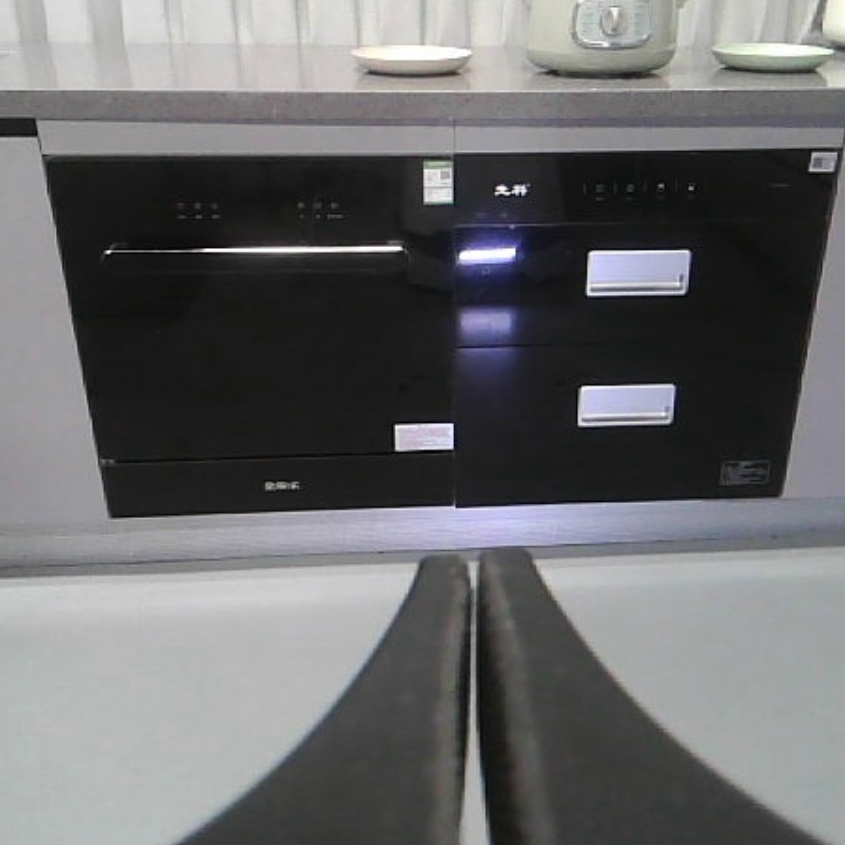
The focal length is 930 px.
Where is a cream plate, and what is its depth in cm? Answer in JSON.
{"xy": [384, 61], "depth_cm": 143.5}
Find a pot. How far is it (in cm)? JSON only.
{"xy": [589, 29], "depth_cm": 138.4}
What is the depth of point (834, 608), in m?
1.549
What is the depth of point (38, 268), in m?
1.382
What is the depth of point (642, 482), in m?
1.640
